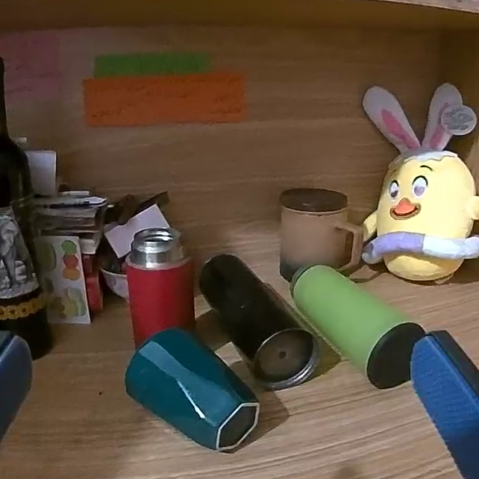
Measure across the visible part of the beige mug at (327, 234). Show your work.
Physical span ≈ 10.8 cm
Edges: (280, 234), (362, 234)
Apparent span = 362 - 280 = 82 px
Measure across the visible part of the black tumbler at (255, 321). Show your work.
Physical span ≈ 6.0 cm
Edges: (232, 342), (281, 300)
Apparent span = √((281 - 232)² + (342 - 300)²) = 65 px
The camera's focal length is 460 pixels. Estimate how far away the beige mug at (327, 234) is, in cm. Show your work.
Depth = focal length · physical span / apparent span = 460 · 10.8 / 82 = 60.6 cm
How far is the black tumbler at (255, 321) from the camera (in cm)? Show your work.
Depth = focal length · physical span / apparent span = 460 · 6.0 / 65 = 42.5 cm
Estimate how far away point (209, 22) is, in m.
0.549
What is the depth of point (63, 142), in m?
0.568
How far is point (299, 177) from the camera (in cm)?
64.9
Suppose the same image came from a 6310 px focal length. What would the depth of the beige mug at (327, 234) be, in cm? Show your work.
Depth = focal length · physical span / apparent span = 6310 · 10.8 / 82 = 831.1 cm
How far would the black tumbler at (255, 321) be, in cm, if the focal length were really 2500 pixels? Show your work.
Depth = focal length · physical span / apparent span = 2500 · 6.0 / 65 = 230.8 cm
